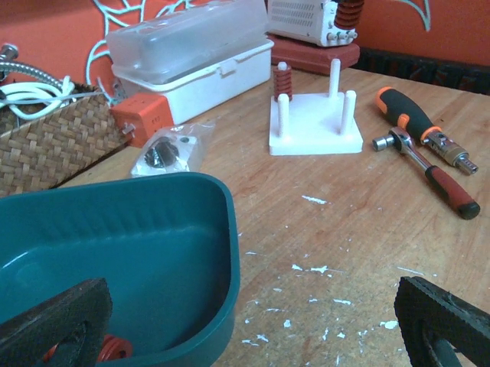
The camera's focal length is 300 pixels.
Q: Gripper frame: the red coil spring @ (351,14)'s up/down offset from the tool axis? No need to be exact. Answer in a sentence.
A: In the wrist camera image, the vertical offset of the red coil spring @ (351,14) from the gripper's pointing line is 10 cm up.
Q: From the jaws, how far left or right is the red coil spring @ (351,14)? No need to be exact. Answer in a sentence.
A: For the fingers to line up with the red coil spring @ (351,14), the hand should shift 11 cm to the right.
Q: How much reach is still needed along the approach axis to get level with the red coil spring @ (351,14)? No need to be exact. Answer in a sentence.
A: The axial distance from the jaws to the red coil spring @ (351,14) is 30 cm.
Q: How should I move, left or right, to get my gripper in line with the teal bin @ (157,235)? Answer in a sentence.
A: With the gripper as reference, the teal bin @ (157,235) sits to the left.
Q: How far laterally do the gripper fingers have to travel to be aligned with the wicker basket @ (51,147)? No need to be exact. Answer in a sentence.
A: The lateral shift required before the jaws line up with the wicker basket @ (51,147) is 24 cm to the left.
Q: aim check on the large spring @ (283,84), tolerance 3 cm
(Y/N)
A: N
